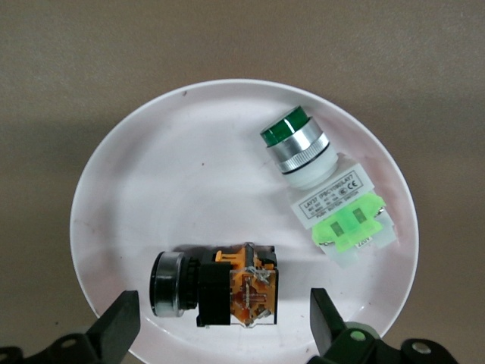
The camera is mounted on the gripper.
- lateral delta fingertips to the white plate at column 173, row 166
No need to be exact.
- 3 cm left.
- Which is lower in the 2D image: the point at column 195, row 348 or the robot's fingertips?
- The point at column 195, row 348.
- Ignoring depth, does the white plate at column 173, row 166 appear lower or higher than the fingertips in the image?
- Higher.
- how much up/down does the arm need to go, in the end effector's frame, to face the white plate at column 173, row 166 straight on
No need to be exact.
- 7 cm up.
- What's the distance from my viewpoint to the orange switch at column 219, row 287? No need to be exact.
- ~15 cm.
